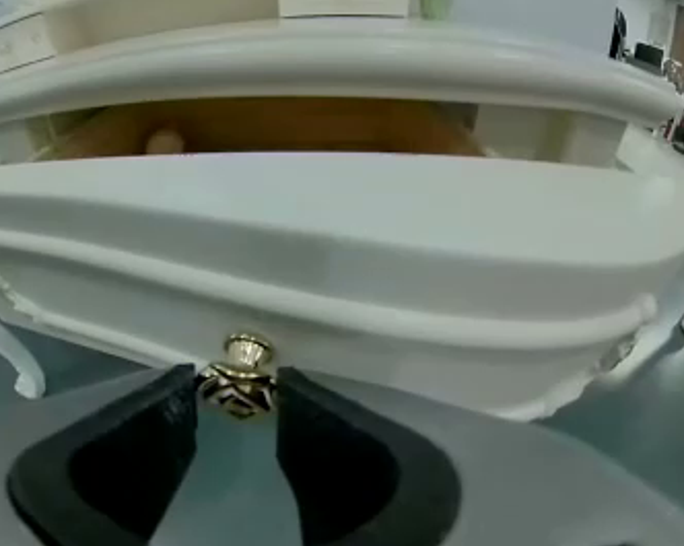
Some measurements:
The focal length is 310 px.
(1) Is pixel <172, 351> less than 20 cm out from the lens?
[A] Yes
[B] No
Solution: A
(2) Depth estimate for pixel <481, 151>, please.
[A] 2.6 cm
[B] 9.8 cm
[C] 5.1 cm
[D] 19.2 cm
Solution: D
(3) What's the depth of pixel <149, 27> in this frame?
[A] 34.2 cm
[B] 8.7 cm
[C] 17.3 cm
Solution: A
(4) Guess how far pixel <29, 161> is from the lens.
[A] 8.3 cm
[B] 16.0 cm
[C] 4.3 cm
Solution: B
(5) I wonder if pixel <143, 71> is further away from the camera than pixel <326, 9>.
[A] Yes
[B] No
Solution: B
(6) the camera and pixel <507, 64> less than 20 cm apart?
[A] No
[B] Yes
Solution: B
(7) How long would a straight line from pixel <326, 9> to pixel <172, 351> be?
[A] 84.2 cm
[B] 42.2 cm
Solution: B
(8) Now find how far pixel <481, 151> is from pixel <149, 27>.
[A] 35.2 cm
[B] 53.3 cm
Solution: B
